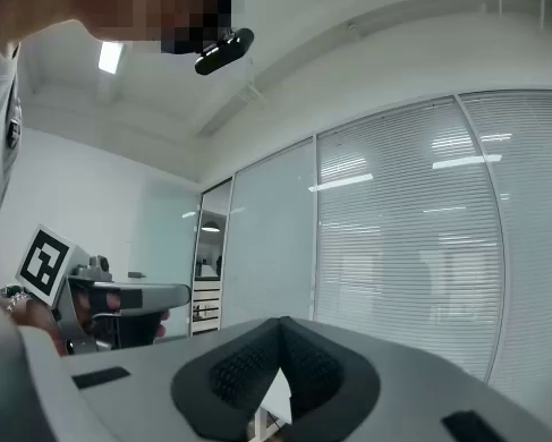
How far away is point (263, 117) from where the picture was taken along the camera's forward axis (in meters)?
1.84

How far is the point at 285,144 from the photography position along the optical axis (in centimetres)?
147.9

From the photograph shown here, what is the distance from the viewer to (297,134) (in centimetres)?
143.5

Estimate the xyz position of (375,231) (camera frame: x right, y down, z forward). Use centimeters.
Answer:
(57.1, 5.5, 89.7)

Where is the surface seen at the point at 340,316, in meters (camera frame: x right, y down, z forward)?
(0.394, 0.576, 0.906)

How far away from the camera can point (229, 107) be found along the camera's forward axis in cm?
221.6

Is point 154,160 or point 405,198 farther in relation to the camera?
point 154,160

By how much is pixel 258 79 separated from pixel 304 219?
6.324 feet

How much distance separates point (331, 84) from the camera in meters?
1.31

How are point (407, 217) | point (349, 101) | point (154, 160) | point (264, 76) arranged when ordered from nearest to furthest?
point (407, 217) < point (349, 101) < point (264, 76) < point (154, 160)

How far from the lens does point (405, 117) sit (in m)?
0.88

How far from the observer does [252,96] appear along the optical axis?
1917mm

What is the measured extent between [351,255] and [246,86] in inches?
84.43

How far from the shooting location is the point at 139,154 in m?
1.99

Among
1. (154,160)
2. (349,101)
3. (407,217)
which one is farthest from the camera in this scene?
(154,160)

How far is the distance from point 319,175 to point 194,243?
2007 mm

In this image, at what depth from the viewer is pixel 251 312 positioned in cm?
135.9

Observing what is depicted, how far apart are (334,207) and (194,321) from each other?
8.119 feet

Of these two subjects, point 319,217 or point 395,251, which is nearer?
point 395,251

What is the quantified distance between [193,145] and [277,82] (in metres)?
1.63

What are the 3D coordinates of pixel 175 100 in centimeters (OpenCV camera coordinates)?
(-145.5, -178.3, 202.6)

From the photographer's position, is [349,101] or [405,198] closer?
[405,198]

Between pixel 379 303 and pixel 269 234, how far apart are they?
94.2 cm
